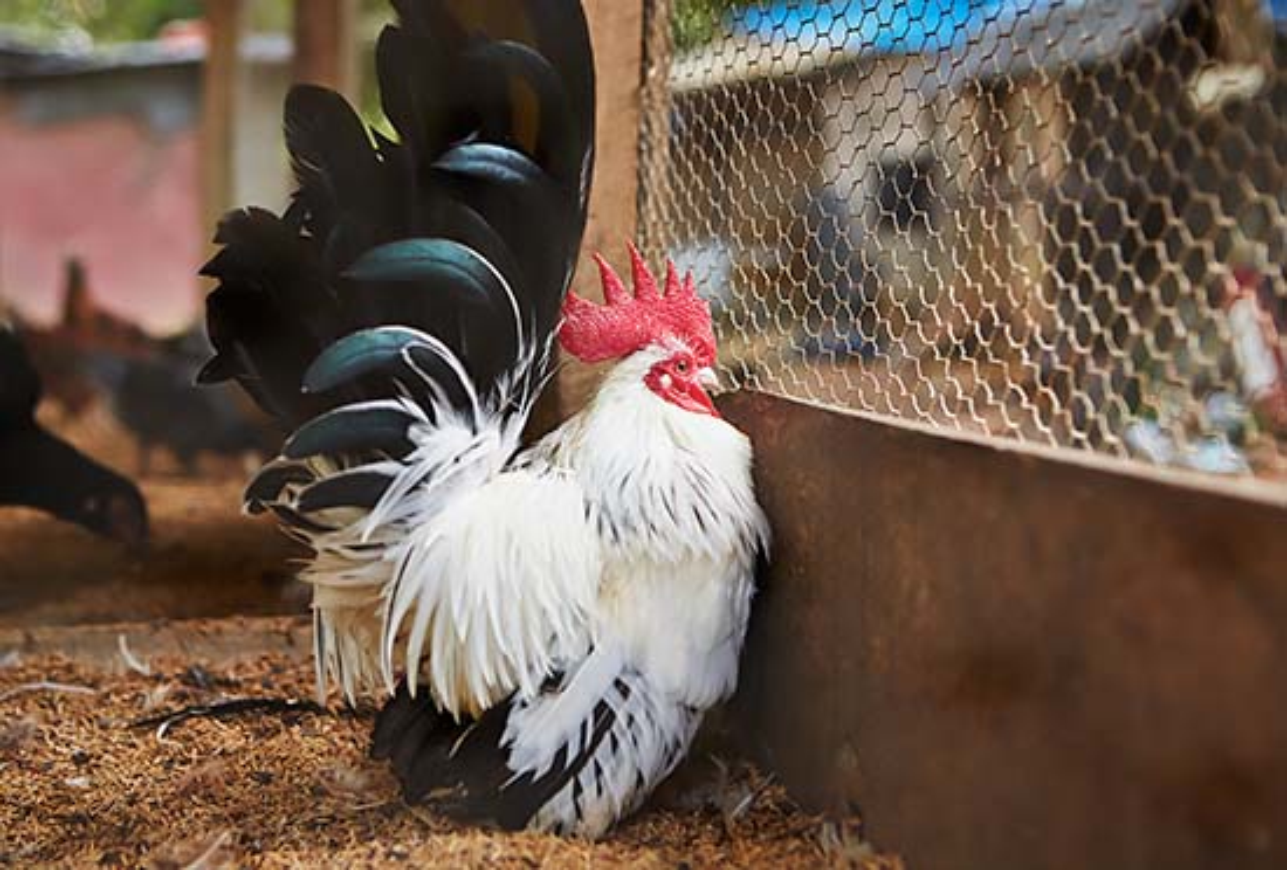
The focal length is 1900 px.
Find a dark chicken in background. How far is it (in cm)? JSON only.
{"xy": [179, 405], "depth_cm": 218.1}
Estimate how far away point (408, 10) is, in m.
0.826
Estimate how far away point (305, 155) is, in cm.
83.5
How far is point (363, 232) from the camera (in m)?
0.840
